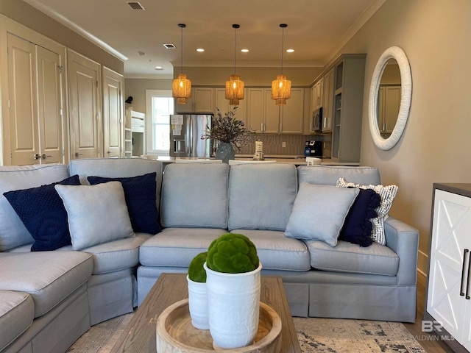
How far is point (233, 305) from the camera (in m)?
1.03
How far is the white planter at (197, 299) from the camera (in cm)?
118.3
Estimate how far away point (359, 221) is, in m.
2.31
